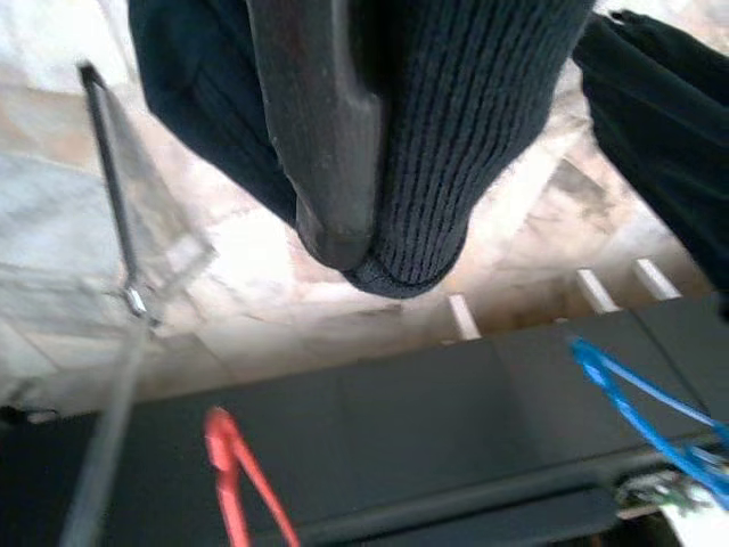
Q: Compute the norm of the vector from the surface at x=139, y=157 to the dark knitted cloth @ x=456, y=127. (in mm) Format: JSON
A: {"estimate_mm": 872}
Q: How far from the surface at x=14, y=303 is the surface at x=346, y=440? (in mm) Format: JSON
A: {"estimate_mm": 788}
Q: Guess how far the dark knitted cloth @ x=456, y=127 is from the lens. (in mm) Format: JSON
A: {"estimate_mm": 60}
Q: Report the depth value at the surface at x=14, y=286. (in mm) Format: JSON
A: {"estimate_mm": 954}
Q: Estimate the distance from the camera to the surface at x=584, y=203. (in mm) Format: JSON
A: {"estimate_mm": 1112}
Q: Can you tell how far the surface at x=21, y=324 is from the camera? (in mm) Format: JSON
A: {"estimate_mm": 1031}
